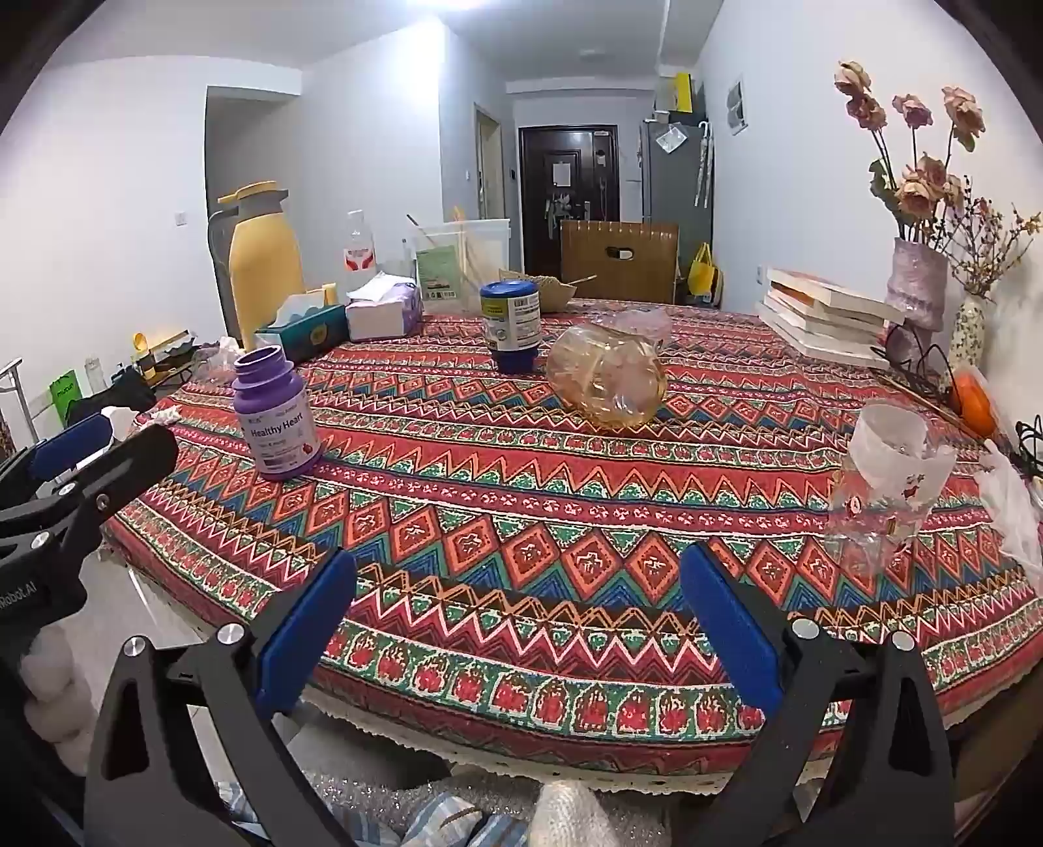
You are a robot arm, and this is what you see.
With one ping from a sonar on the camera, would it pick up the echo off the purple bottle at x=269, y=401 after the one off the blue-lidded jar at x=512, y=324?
No
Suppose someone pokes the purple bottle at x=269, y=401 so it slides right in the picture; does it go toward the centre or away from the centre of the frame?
Toward the centre
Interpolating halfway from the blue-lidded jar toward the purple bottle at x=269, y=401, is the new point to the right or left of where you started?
Left
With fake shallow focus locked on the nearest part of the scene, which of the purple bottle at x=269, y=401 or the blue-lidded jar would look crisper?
The purple bottle
